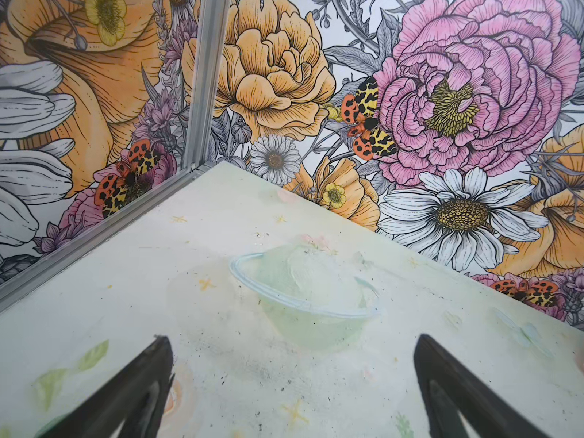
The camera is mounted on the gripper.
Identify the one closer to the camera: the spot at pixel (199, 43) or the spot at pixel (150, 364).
the spot at pixel (150, 364)

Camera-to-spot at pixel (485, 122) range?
about 0.465 m

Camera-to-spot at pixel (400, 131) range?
about 0.507 m

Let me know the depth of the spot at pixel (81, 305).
about 0.282 m

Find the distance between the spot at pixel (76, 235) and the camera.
about 0.389 m

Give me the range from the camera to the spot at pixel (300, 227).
about 0.532 m

